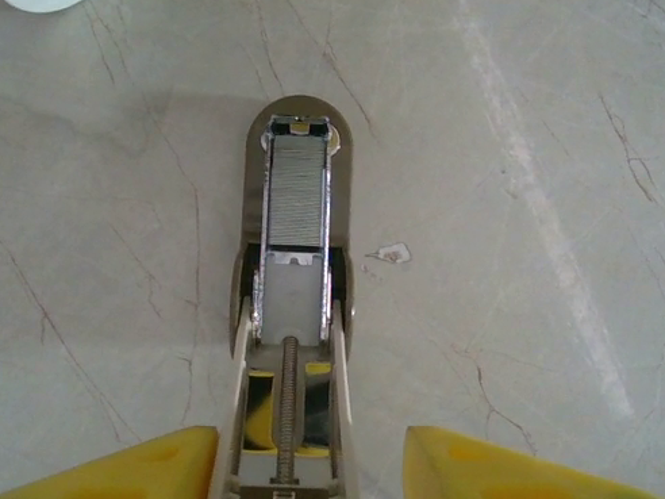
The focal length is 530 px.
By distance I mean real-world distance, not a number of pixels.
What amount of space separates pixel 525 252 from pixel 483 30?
61 mm

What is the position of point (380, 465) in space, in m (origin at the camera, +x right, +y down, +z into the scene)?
(0.012, 0.056, 0.138)

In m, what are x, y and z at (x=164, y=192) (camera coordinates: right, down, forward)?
(-0.044, -0.015, 0.138)

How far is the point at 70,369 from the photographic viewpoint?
0.134 metres

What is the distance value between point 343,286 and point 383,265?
22 millimetres

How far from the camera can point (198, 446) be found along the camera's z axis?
7.9 centimetres

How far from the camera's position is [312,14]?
0.471 ft

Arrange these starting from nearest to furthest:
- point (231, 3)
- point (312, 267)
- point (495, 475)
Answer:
1. point (495, 475)
2. point (312, 267)
3. point (231, 3)

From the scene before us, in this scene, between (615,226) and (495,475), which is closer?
(495,475)

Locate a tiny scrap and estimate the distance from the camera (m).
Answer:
(393, 254), 0.141 m

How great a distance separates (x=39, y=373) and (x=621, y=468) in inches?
6.11

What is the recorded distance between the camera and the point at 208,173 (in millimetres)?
139

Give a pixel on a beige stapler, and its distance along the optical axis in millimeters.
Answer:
[292,336], 117 millimeters

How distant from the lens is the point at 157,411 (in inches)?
5.31

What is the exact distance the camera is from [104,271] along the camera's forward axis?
13.6 cm

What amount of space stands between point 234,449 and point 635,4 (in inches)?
6.13

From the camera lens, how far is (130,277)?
136 millimetres

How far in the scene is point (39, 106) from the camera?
5.39 inches
